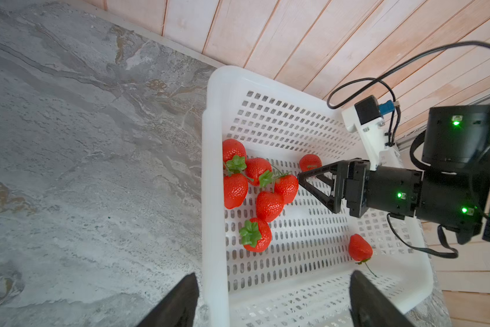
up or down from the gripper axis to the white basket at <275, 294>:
down
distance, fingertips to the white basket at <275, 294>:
193 millimeters
